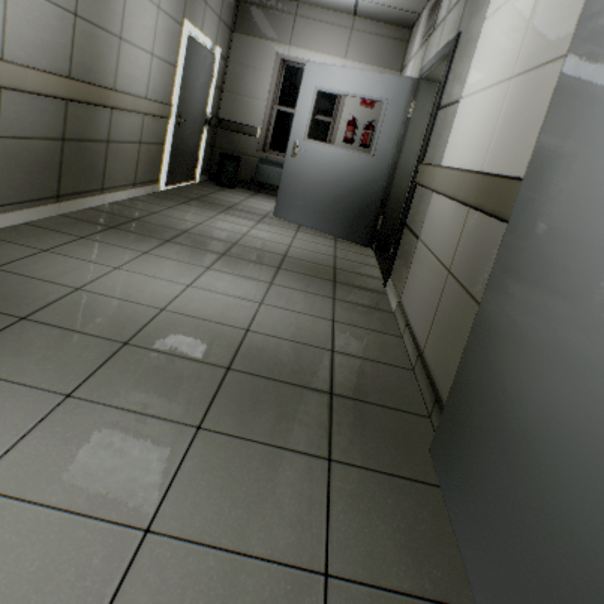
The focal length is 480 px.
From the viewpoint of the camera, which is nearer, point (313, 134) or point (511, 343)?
point (511, 343)

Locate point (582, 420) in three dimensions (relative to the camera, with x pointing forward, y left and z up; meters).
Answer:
(1.07, -0.62, -0.26)

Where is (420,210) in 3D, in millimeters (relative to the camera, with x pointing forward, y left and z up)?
(3719, -932, 729)

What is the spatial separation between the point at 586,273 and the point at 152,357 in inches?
69.9

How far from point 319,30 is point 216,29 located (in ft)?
6.18

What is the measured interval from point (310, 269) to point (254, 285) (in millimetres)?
971

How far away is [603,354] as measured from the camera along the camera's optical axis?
104cm

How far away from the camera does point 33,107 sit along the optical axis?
3486mm

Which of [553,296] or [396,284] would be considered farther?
[396,284]

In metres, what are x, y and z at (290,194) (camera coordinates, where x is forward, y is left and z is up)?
(6.33, 0.16, 1.46)

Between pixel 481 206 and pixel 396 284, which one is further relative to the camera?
pixel 396 284

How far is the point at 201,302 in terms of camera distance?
3017mm

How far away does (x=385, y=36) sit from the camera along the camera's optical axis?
795 cm

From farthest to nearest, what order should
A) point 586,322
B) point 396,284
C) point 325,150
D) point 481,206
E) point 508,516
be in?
point 325,150, point 396,284, point 481,206, point 508,516, point 586,322

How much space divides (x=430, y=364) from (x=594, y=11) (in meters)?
1.67

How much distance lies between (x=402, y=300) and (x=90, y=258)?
88.5 inches

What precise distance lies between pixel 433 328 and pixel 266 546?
1.57m

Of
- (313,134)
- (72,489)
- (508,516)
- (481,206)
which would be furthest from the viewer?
(313,134)

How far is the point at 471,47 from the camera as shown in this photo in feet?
10.7

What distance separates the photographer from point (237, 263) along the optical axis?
404cm

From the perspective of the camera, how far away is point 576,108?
4.55 ft

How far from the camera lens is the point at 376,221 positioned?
5.87 m

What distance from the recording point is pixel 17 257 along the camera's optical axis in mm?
3015
